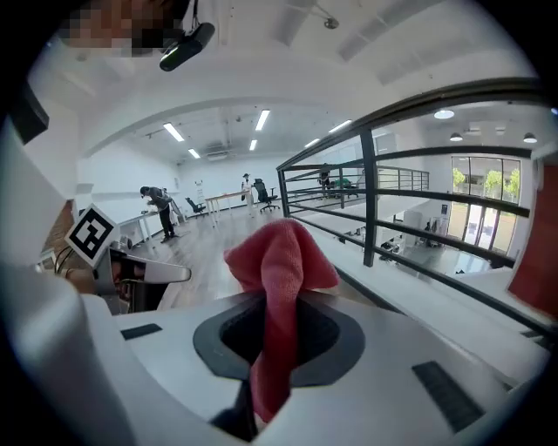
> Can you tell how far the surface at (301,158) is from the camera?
It's about 4.2 feet away.
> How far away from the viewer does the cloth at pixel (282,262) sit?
It's about 0.3 feet away.
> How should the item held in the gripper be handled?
Grip it gently but firmly, since it is soft and could slip or snag.
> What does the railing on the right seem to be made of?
It looks like it is made of dark painted metal.
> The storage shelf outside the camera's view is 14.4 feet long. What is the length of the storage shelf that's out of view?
The storage shelf is 14.4 feet long.
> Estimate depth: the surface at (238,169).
18.1 feet or so.
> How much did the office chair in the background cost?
Can't tell from the photo.
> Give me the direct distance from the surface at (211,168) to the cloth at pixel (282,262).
About 21.4 feet, straight-line.
